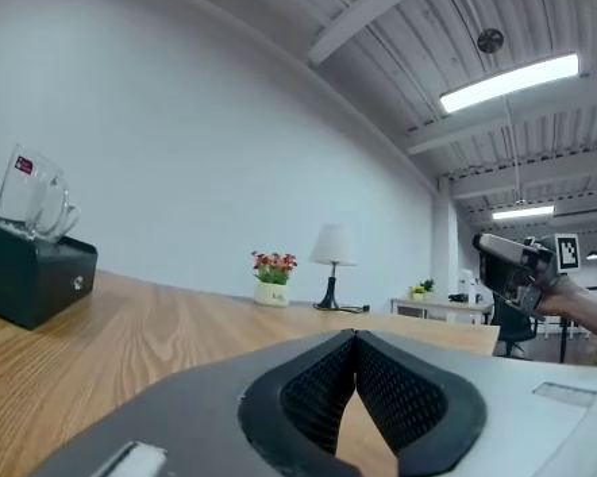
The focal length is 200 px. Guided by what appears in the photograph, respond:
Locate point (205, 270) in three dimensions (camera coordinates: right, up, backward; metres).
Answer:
(-0.545, -0.191, -1.192)

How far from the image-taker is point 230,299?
70.9 centimetres

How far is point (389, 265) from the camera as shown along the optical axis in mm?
2067

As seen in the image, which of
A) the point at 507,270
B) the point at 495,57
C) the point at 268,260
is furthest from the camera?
the point at 495,57

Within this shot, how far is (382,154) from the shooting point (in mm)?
2088

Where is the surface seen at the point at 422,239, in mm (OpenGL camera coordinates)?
(1715, -40, -2514)

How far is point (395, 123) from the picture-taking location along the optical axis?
2122 mm

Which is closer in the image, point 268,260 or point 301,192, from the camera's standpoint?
point 268,260

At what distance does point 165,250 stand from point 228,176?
0.572m

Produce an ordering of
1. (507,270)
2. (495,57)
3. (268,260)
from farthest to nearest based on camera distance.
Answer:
(495,57) → (268,260) → (507,270)

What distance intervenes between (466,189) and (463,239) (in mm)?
1205

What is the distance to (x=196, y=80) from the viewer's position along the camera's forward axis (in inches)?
43.87

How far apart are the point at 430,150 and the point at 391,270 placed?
6.339ft

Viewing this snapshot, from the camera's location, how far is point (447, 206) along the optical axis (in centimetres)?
263.1

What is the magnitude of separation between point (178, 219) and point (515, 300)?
1.392 meters

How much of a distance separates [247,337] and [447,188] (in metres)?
3.584

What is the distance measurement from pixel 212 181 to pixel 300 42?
148.0cm

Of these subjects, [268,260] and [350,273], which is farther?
[350,273]

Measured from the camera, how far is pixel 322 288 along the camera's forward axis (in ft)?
5.253

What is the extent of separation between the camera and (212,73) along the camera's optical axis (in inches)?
45.72

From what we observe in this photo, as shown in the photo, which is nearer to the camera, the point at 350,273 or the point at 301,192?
the point at 301,192

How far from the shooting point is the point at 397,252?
216.5 cm

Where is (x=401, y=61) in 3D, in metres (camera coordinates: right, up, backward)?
(0.892, 1.680, -1.349)
